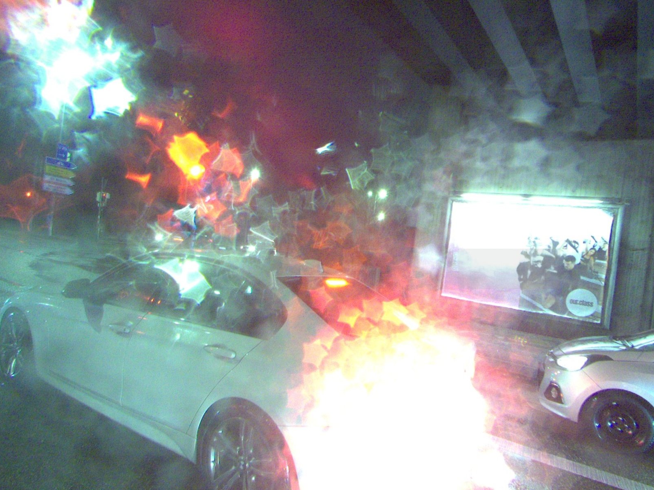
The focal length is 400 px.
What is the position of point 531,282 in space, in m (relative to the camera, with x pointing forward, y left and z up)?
(9.78, -4.97, -0.89)

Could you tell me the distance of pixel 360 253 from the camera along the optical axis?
53.4ft

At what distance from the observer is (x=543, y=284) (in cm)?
962

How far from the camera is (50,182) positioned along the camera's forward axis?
2425 centimetres

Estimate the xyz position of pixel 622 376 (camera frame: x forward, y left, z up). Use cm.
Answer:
(389, -288, -124)

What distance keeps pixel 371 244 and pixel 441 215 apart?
5545mm

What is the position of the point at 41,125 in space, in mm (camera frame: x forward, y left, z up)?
(23675, 16600, 6707)

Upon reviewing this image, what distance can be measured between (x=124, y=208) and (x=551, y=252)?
50223 millimetres

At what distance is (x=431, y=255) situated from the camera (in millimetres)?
11110

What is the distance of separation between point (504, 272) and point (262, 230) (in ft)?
208

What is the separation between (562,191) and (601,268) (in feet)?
6.32

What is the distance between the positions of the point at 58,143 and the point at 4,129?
30203 millimetres

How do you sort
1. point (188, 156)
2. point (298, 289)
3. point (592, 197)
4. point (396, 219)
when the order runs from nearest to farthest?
point (298, 289) < point (592, 197) < point (396, 219) < point (188, 156)

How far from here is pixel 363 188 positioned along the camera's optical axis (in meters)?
36.2

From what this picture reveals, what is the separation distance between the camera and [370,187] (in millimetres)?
35386

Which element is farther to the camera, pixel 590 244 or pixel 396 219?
pixel 396 219

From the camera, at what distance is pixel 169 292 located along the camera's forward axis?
3.87 meters

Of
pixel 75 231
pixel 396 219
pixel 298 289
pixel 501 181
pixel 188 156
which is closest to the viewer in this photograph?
pixel 298 289

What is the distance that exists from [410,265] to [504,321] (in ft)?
13.9

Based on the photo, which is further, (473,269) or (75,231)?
(75,231)

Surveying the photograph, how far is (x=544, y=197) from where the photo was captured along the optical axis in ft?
30.3

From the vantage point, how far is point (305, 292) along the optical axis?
2.71 meters

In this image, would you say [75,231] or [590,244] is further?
[75,231]
